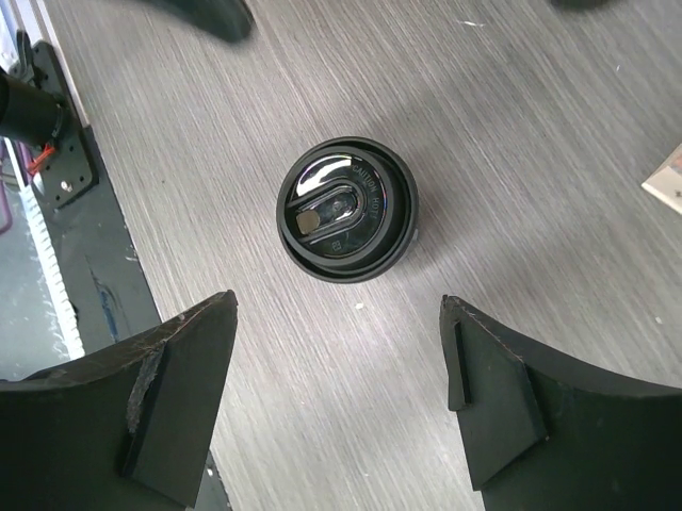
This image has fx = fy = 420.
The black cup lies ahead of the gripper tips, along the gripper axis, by 9.6 centimetres.
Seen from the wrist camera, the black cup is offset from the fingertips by 0.6 centimetres to the right.
